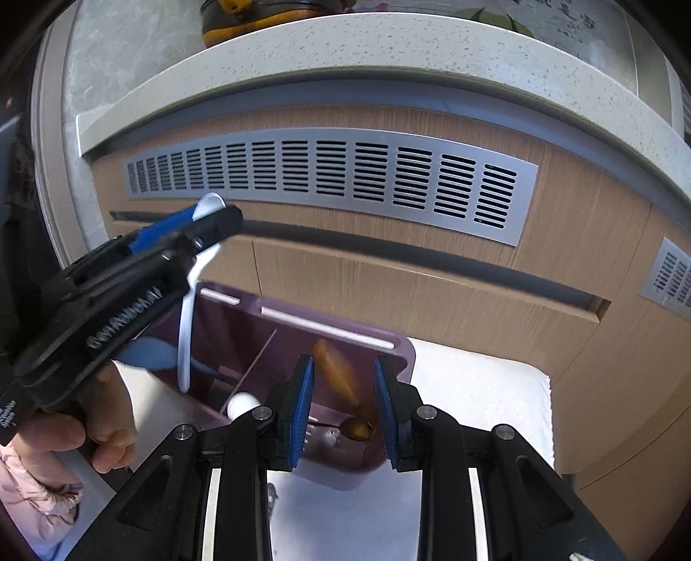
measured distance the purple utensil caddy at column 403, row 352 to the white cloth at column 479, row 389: 15.0 centimeters
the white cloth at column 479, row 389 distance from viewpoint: 24.1 centimeters
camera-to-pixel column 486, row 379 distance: 24.9 centimeters
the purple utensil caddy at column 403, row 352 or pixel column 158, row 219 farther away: pixel column 158, row 219
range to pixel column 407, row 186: 21.3 centimeters
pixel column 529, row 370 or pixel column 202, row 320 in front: pixel column 202, row 320
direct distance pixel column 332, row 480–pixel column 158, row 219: 44.2 centimeters
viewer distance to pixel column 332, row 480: 17.6 centimeters
